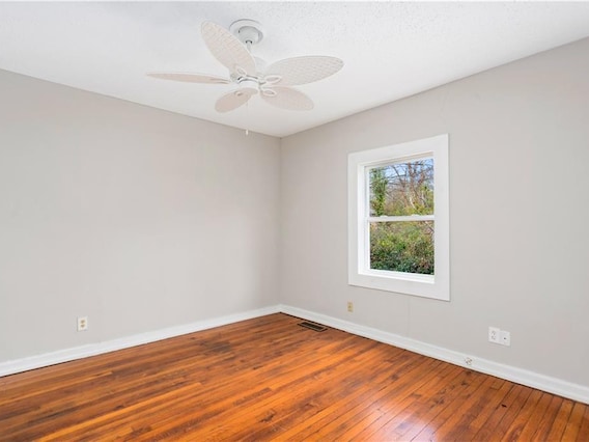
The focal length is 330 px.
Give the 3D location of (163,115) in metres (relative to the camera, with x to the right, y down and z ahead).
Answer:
(-1.43, -1.14, 3.54)

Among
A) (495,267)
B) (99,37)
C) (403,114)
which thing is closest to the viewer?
(99,37)

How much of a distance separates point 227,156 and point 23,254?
227cm

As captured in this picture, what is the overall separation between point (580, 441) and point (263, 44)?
120 inches

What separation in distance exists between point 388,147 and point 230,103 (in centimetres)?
174

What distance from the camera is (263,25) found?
6.77 ft

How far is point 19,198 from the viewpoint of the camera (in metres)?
2.68

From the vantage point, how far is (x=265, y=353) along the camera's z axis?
3099 millimetres

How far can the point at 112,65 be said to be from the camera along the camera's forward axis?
2.59 meters

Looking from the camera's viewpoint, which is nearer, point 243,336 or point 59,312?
point 59,312

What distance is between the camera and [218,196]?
400 centimetres

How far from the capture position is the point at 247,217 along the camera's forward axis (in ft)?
14.1

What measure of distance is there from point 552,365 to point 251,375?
220 cm

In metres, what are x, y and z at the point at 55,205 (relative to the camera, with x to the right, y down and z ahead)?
(-2.11, -0.13, 2.86)

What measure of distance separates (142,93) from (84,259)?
5.44ft

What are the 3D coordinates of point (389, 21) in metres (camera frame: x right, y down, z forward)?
(0.59, -1.24, 2.05)

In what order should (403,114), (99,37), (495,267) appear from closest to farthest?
(99,37) → (495,267) → (403,114)

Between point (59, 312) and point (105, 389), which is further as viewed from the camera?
point (59, 312)

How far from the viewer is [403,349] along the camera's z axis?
10.5ft

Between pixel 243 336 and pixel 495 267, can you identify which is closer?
pixel 495 267

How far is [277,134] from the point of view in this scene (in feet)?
14.9

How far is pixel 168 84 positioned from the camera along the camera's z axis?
9.61 feet

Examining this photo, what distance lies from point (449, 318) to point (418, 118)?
186cm
